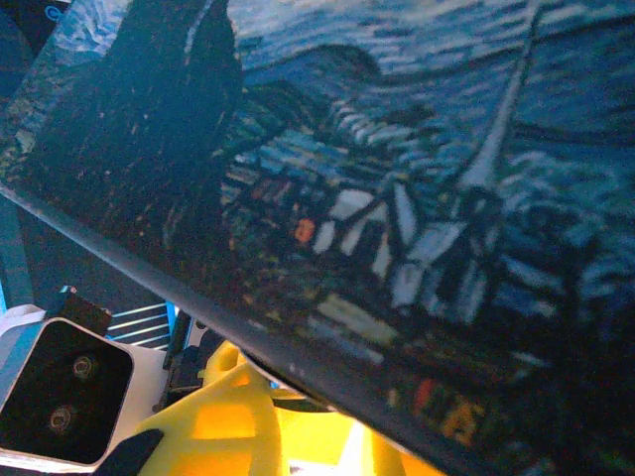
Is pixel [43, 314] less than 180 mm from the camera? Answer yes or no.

yes

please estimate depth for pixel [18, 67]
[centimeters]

Roughly 49.3 cm.

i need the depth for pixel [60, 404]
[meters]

Looks like 0.131 m.

